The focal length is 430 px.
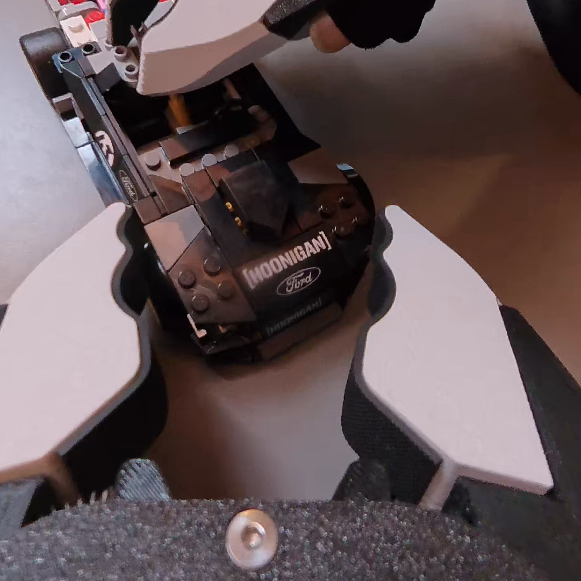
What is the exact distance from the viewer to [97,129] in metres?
0.131

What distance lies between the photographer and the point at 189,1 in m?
0.104

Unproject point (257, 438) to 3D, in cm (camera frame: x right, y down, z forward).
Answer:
(-1.1, 4.5, 14.2)

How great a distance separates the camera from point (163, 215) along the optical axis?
125 millimetres

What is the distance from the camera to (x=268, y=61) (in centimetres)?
18.0

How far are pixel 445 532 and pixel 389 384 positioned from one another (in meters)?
0.024

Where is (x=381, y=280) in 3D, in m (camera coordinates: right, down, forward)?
(0.020, -0.003, 0.100)

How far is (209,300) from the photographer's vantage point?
121 mm

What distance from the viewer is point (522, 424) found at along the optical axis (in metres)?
0.072

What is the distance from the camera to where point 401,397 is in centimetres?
7.4

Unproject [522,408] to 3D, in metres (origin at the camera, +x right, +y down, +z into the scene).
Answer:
(0.036, 0.018, 0.074)

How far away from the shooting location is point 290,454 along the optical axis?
0.143 metres

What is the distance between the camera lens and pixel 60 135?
0.499 feet
